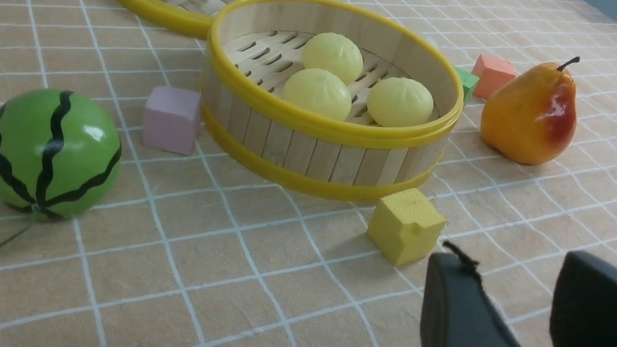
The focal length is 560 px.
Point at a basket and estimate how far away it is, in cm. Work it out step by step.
Location: (348, 161)
Edge pixels: (209, 59), (447, 139)
Apparent size = sqrt((447 - 209)**2 + (139 - 59)**2) = 251 px
Physical size ~ 19.4 cm
Distance = focal length * physical size / apparent size = 560 * 19.4 / 251 = 43.3 cm
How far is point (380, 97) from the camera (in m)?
0.468
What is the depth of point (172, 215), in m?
0.377
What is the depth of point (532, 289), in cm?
40.4
